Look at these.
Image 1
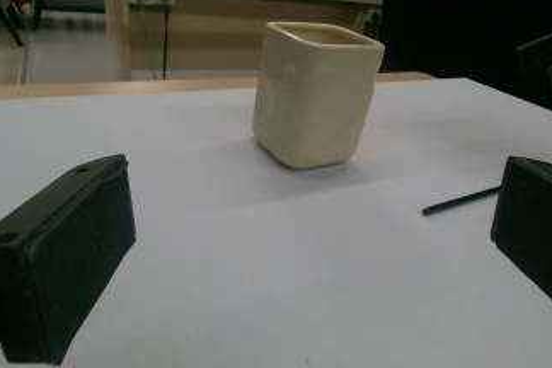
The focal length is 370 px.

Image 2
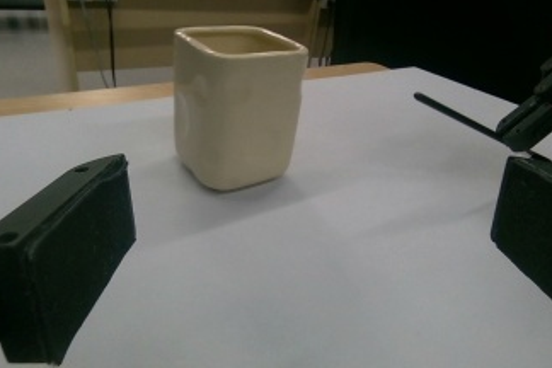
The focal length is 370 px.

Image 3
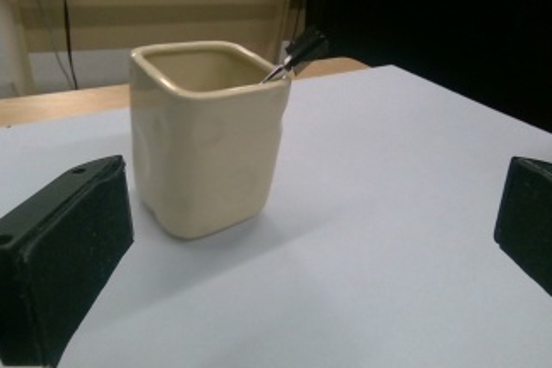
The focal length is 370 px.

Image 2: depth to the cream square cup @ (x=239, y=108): 24.7 cm
